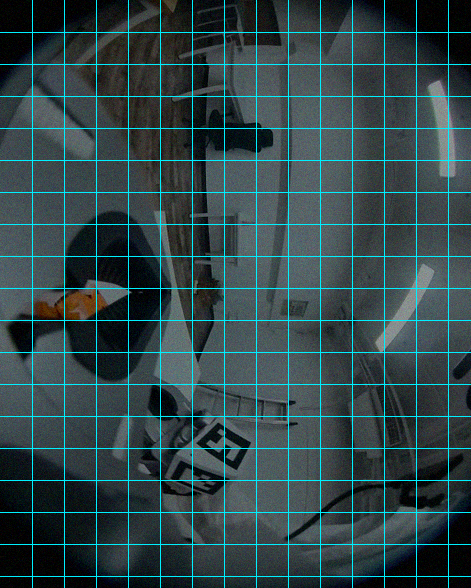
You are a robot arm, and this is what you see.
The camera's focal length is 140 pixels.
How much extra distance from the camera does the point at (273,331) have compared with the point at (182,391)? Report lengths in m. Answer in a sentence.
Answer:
Seen from the camera, the point at (273,331) lies further off than the point at (182,391) by about 2.33 m.
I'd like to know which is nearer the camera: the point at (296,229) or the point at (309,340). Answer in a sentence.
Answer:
Comparing how far the point at (296,229) and the point at (309,340) are from the camera, the nearer is the point at (296,229).
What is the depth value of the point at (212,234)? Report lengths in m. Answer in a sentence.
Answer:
The point at (212,234) appears at a camera distance of 2.26 m.
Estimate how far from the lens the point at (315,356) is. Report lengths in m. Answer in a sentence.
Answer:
Relative to the camera, the point at (315,356) sits at a depth of 2.27 m.
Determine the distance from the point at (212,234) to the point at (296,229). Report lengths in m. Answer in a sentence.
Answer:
From the point at (212,234) to the point at (296,229) it is 1.36 m.
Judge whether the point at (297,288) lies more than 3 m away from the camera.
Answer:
no
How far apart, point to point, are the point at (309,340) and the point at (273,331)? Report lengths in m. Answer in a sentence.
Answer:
A straight line from the point at (309,340) to the point at (273,331) would be 0.79 m long.
